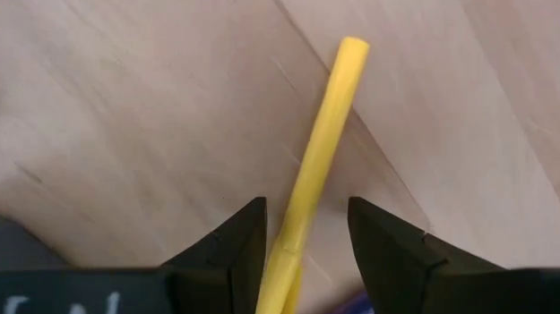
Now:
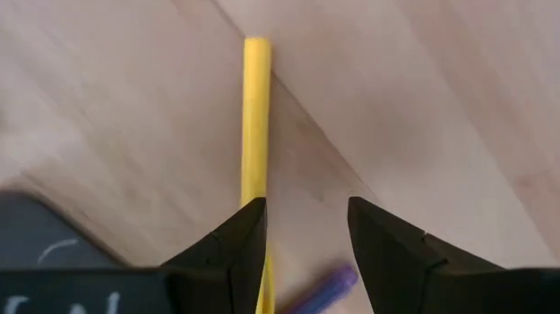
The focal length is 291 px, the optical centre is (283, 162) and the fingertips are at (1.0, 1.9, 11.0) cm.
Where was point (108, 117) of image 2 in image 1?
[130, 104]
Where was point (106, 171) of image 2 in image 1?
[120, 168]
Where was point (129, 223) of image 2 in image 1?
[140, 227]
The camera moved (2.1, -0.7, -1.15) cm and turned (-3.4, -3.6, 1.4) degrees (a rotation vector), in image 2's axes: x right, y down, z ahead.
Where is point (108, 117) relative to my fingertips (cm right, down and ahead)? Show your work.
Same point in image 1: (130, 104)
Lens distortion: small
Corrected for the turn = (130, 104) rotated by (3.4, 3.6, -1.4) degrees = (149, 91)
Disparity in x = 149 − 108 = 41 px
Pixels from centre = 149 − 283 = -134 px
Depth = (focal length × move right − pixels from centre × move ahead) / disparity = (291 × 2.1 − (-134) × (-1.15)) / 41 = (611.1 − 154.1) / 41 = 457 / 41 = 11.1 cm
Right of the camera = (x − centre x) × depth / focal length = (108 − 283) × 11.1 / 291 = -6.7 cm
Down from the camera = (y − centre y) × depth / focal length = (117 − 162) × 11.1 / 291 = -1.7 cm
Offset = (right, down, depth) − fingertips = (-6.7, -1.7, 11.1) − (1.0, 1.9, 11.0) = (-7.7, -3.6, 0.1) cm
If I closed now, would that point be between the fingertips? no
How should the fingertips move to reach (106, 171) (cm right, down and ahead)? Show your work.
Same point in image 1: (120, 168)
Lens distortion: small
Corrected for the turn = (120, 168) rotated by (3.4, 3.6, -1.4) degrees = (143, 154)
Disparity in x = 143 − 106 = 37 px
Pixels from centre = 143 − 283 = -140 px
Depth = (focal length × move right − pixels from centre × move ahead) / disparity = (291 × 2.1 − (-140) × (-1.15)) / 37 = (611.1 − 161) / 37 = 450.1 / 37 = 12.2 cm
Right of the camera = (x − centre x) × depth / focal length = (106 − 283) × 12.2 / 291 = -7.4 cm
Down from the camera = (y − centre y) × depth / focal length = (171 − 162) × 12.2 / 291 = 0.4 cm
Offset = (right, down, depth) − fingertips = (-7.4, 0.4, 12.2) − (1.0, 1.9, 11.0) = (-8.4, -1.5, 1.2) cm
If I closed now, would that point be between the fingertips? no
